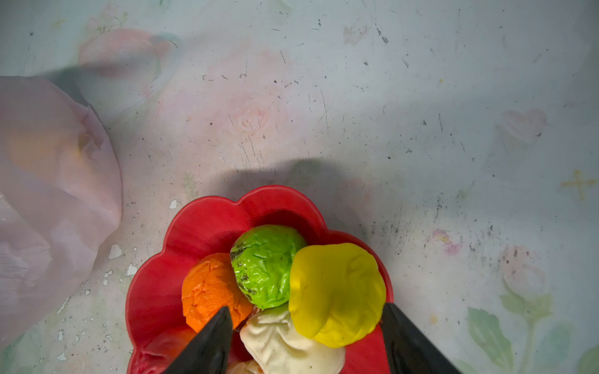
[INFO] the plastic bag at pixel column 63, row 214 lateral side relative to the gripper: left
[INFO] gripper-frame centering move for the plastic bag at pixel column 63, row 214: left by 244 mm, down by 25 mm
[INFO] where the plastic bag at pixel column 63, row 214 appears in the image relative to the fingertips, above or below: above
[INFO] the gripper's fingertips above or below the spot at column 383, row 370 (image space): above
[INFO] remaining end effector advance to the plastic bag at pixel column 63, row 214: 124 mm
